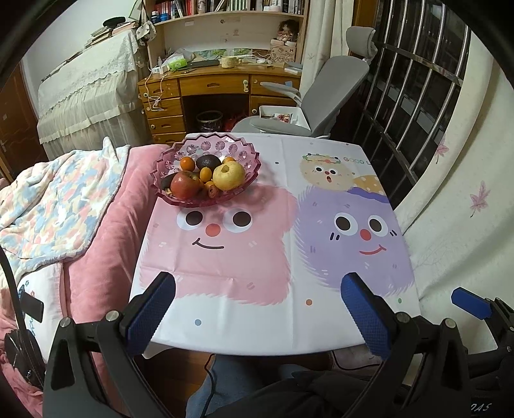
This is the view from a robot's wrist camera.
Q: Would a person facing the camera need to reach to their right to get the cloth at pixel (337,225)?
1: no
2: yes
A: 1
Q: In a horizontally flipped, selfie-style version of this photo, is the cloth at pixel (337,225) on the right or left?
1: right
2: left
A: 2
